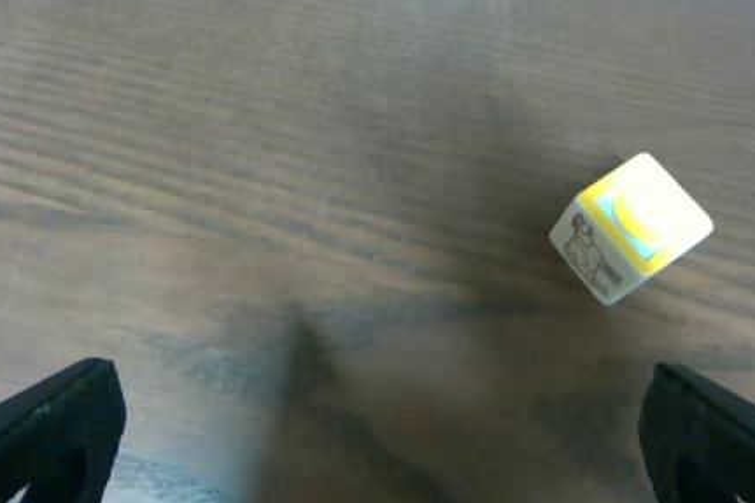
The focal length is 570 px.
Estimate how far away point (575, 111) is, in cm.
21.9
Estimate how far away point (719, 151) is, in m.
0.212
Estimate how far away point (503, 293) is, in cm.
18.6
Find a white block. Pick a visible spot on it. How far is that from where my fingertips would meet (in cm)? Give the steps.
Where the fingertips would meet: pixel (371, 391), depth: about 9.5 cm
White block: pixel (631, 223), depth: about 16.3 cm
Ahead = object depth - fingertip depth = 16.3 - 9.5 = 6.8 cm
Right of the fingertips: about 7.4 cm
Down from the fingertips: about -2.4 cm
Distance = sqrt(ahead^2 + right^2 + down^2) = sqrt(6.8^2 + 7.4^2 + (-2.4)^2) = 10.3 cm
